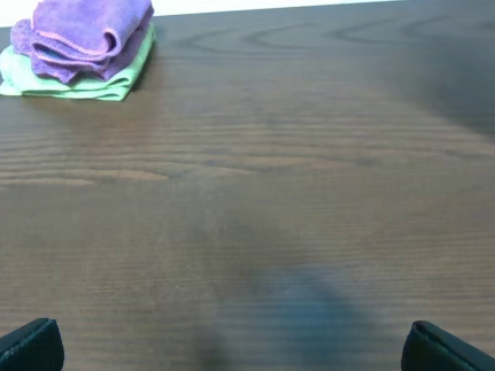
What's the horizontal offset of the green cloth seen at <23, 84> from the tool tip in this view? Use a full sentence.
Centering the tool tip on the green cloth seen at <23, 84> calls for a sideways translation of 22.1cm left.
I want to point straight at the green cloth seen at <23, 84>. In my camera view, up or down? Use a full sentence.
To point right at the green cloth seen at <23, 84>, the image-frame shift for the gripper is up.
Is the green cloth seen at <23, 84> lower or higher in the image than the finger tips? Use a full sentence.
In the image, the green cloth seen at <23, 84> appears higher than the finger tips.
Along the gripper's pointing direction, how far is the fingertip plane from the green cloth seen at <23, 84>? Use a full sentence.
The forward distance from the fingertips along the gripper's pointing direction to the green cloth seen at <23, 84> is 34.8cm.
